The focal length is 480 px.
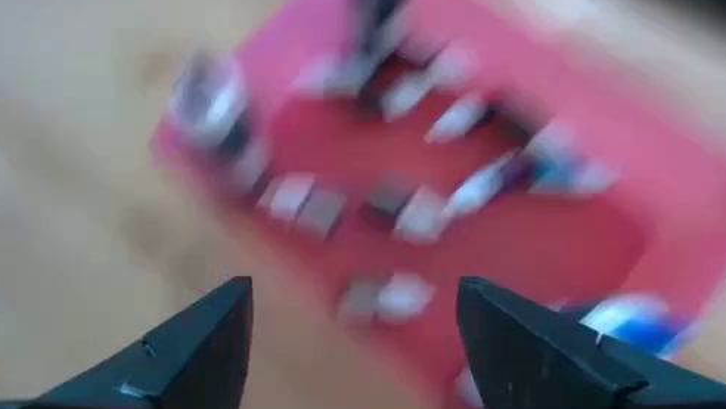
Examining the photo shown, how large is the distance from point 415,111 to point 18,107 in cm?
27.3

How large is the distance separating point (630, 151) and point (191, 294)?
29.4 centimetres

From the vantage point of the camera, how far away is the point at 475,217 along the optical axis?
30.7cm

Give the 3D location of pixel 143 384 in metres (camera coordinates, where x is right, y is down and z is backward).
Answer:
(-0.028, 0.023, -0.058)

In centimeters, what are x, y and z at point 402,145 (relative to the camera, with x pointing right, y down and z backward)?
(2.5, -3.8, -32.1)

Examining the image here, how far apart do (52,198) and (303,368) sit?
0.194 meters

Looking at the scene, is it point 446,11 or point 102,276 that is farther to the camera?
point 446,11

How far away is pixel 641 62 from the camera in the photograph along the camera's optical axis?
0.352 meters

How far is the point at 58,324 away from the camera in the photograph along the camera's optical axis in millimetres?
269

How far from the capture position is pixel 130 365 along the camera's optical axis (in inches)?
2.48

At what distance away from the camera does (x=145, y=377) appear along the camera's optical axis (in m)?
0.060

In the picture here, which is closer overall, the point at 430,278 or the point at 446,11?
the point at 430,278

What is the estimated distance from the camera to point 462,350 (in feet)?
0.916

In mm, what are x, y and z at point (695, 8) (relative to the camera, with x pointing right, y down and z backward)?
(234, -138, -365)

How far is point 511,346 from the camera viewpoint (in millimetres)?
86

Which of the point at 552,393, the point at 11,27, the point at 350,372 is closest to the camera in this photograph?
the point at 552,393

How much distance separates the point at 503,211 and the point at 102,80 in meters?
0.285

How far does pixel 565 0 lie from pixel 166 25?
0.953ft

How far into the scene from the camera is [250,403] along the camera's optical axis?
0.262 metres

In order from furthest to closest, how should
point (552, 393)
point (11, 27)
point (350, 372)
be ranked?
point (11, 27) → point (350, 372) → point (552, 393)

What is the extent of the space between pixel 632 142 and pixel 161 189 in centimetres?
30.7

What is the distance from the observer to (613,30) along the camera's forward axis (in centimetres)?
36.0

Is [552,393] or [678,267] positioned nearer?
[552,393]
